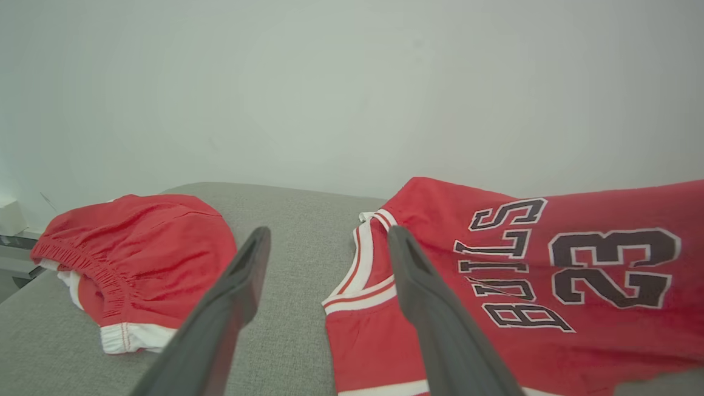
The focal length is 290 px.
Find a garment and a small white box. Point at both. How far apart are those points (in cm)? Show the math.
Garment: pixel (138, 250), depth ≈ 27.0 cm
Small white box: pixel (5, 209), depth ≈ 71.5 cm
Gap across the image ≈ 67.4 cm
Depth gap = 71.5 - 27.0 = 44.5 cm
Total distance = √(gap across the image² + depth gap²) = √(67.4² + 44.5²) = 80.8 cm
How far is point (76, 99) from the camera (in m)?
0.610
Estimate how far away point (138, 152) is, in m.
0.654
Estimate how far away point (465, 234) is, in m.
0.294
